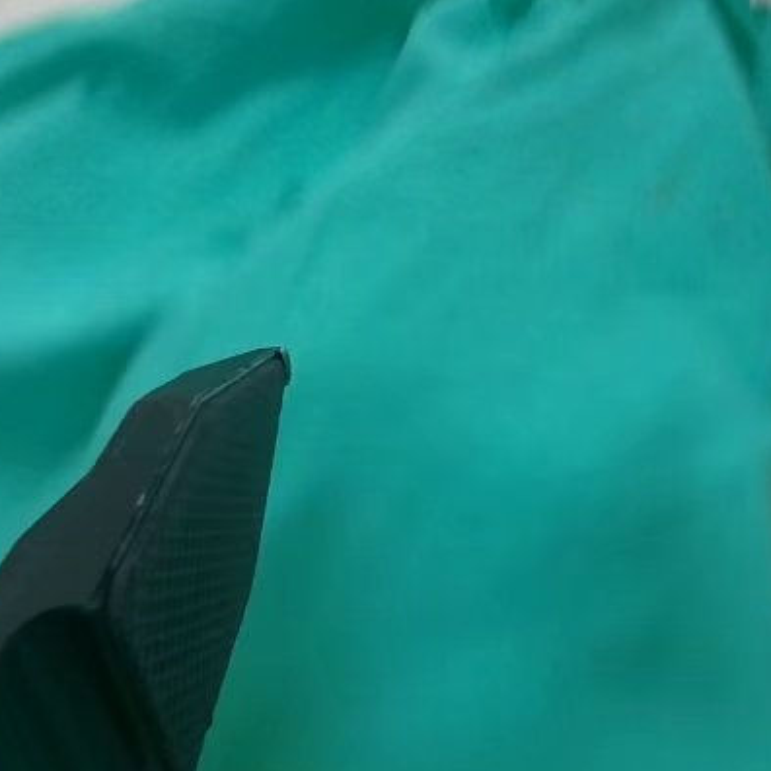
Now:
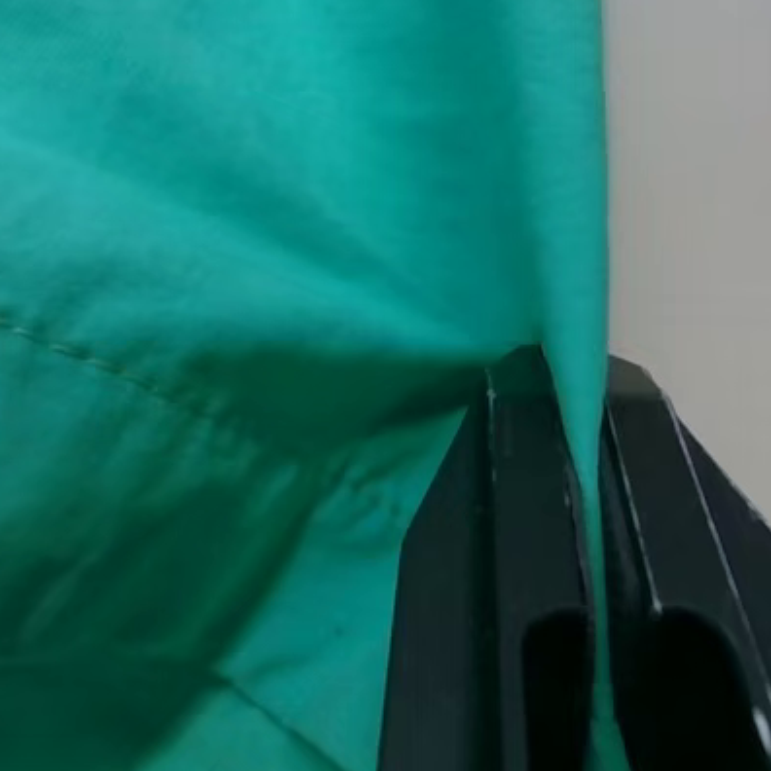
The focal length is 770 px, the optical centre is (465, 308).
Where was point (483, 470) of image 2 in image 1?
on the gripper
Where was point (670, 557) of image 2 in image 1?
on the gripper
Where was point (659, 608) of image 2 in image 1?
on the gripper
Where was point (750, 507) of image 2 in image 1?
on the gripper
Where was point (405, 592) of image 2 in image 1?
on the gripper
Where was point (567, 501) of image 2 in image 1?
on the gripper
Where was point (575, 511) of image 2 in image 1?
on the gripper
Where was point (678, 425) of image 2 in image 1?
on the gripper
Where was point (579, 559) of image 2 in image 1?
on the gripper
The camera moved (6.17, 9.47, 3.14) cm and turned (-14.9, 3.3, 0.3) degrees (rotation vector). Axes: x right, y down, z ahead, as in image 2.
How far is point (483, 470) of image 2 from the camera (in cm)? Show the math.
In image 1: it moves with the camera, so can't triangulate
Depth ≈ 6.8 cm
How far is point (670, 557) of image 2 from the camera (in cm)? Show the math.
In image 1: it moves with the camera, so can't triangulate
Depth ≈ 6.2 cm
